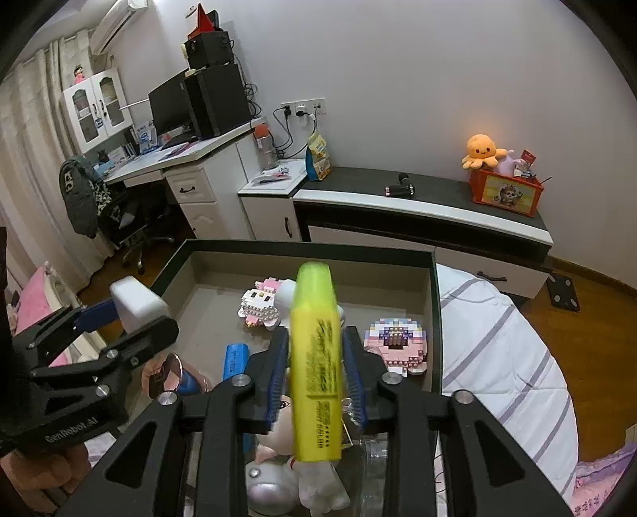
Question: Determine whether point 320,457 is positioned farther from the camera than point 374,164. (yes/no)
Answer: no

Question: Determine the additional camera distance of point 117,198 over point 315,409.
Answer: around 1148 mm

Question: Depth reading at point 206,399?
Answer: around 73 mm

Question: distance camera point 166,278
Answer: around 245 mm

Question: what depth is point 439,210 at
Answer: around 832 mm

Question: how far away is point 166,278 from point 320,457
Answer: around 246 mm

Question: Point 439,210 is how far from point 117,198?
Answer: around 1907 mm

